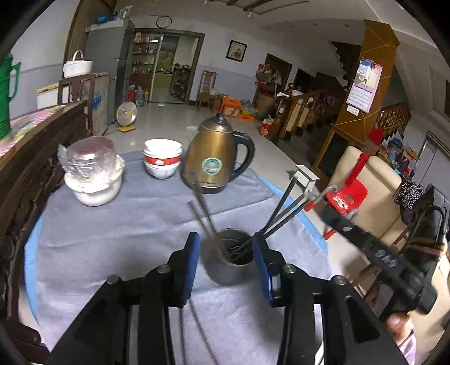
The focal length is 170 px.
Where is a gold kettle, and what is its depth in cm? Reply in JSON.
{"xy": [215, 157], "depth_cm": 47.1}
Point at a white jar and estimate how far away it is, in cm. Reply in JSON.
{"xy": [94, 185], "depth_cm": 32.1}
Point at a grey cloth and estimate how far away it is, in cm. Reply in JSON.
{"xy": [118, 225], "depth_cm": 36.0}
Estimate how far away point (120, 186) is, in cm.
42.6
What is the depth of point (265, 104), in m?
4.321
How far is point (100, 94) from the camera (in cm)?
141.5
